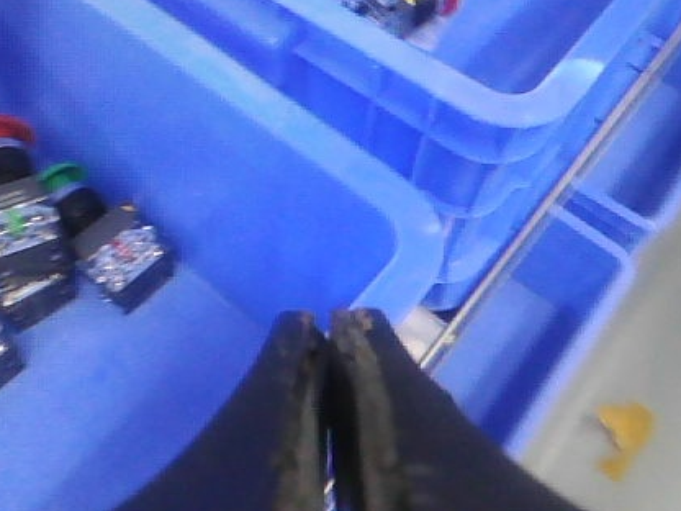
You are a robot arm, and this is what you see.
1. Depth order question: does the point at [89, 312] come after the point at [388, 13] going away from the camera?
no
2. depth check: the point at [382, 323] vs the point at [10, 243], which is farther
the point at [10, 243]
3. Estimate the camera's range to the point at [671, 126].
126.4 cm
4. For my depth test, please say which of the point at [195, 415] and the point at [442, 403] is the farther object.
the point at [195, 415]
